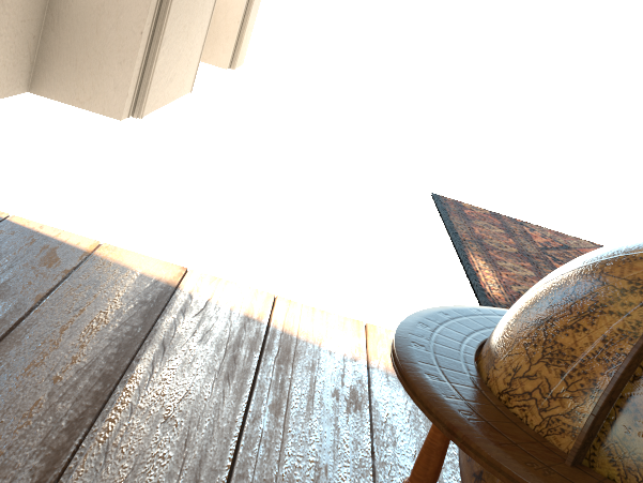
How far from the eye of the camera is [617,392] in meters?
1.61

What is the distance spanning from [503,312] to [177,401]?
1.63m

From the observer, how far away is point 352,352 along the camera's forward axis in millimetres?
4770

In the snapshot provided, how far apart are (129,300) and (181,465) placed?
4.84 ft

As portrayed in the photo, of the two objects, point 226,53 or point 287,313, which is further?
point 226,53

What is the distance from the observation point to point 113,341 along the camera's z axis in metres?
4.00

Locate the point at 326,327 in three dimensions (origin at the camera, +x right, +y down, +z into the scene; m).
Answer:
(0.03, 0.46, 5.03)

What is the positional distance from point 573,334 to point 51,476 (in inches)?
71.0

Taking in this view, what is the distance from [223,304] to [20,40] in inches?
176

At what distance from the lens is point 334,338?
16.0 ft

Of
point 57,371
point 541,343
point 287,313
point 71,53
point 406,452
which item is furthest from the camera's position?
point 71,53

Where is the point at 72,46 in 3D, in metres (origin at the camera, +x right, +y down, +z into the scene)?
(-2.30, -1.79, 8.74)

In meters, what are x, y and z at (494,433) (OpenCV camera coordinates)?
(0.30, 0.33, 1.64)

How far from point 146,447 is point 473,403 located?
1771 mm

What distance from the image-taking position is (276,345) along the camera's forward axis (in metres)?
4.54

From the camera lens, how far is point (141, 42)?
8.76 meters

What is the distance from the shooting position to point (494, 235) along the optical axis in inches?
354

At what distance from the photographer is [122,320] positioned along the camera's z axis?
4.24 metres

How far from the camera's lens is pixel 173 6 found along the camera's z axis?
9.32m

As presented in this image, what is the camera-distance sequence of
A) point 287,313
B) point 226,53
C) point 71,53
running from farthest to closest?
point 226,53, point 71,53, point 287,313

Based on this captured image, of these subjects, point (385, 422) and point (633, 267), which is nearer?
point (633, 267)

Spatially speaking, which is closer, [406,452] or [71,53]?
[406,452]

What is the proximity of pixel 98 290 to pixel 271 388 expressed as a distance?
3.43ft
